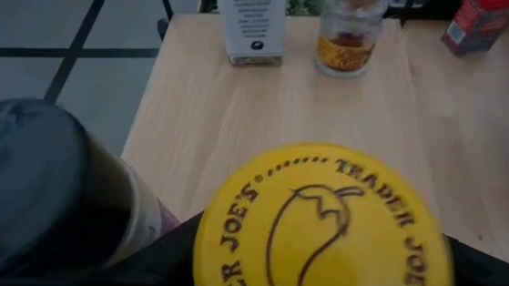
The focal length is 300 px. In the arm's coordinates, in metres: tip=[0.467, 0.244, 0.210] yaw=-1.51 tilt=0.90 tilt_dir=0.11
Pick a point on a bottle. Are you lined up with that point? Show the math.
Bottle: at (351, 18)
Spot straight below the gripper: (298, 218)
Error right in the image ≈ 0.039 m
Error up in the image ≈ 0.136 m
Image right, in the arm's axes = (cos(yaw), sin(yaw)) = (cos(-1.51), sin(-1.51)) = (0.061, -0.998)
Image up, in the arm's axes = (-sin(yaw), cos(yaw)) = (0.998, 0.061)
Move = error right × image right + error up × image up = 0.039 × (0.061, -0.998) + 0.136 × (0.998, 0.061) = (0.138, -0.031) m
Goal = tip + move = (0.467, 0.244) + (0.138, -0.031) = (0.605, 0.213) m
Distance to move = √(0.138² + (-0.031)²) = 0.141 m
Lined up (within 0.02 m)? 0.141 ≥ 0.02, so no
